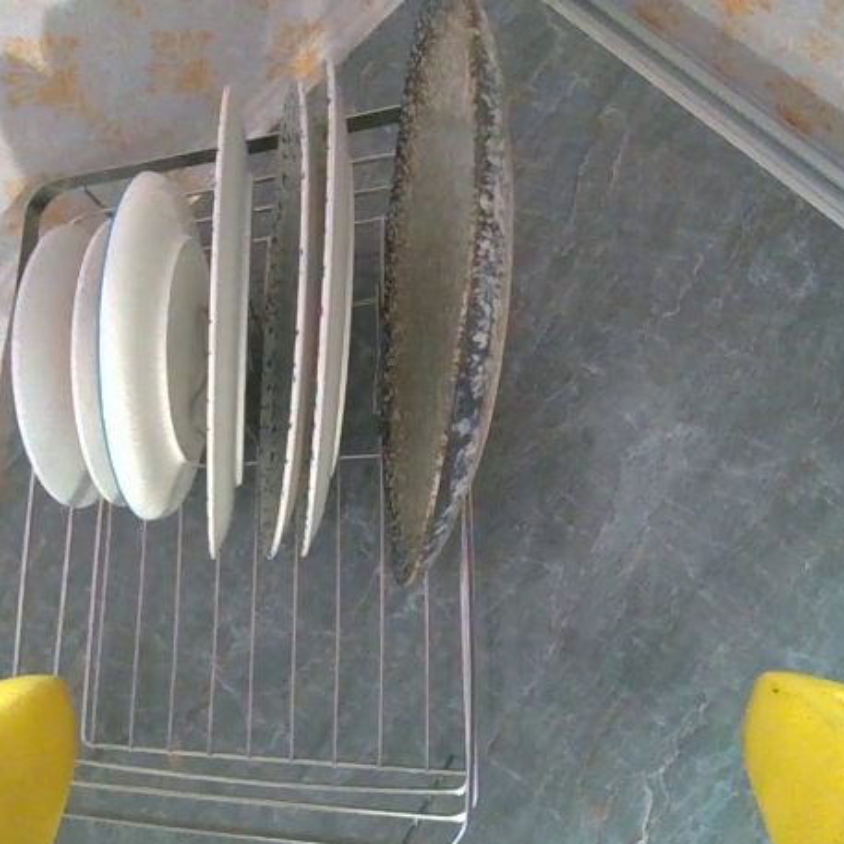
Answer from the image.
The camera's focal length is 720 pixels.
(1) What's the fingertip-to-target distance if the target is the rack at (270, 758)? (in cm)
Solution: around 43.5 cm
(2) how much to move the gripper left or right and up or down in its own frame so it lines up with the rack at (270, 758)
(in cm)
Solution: left 9.1 cm / down 33.0 cm
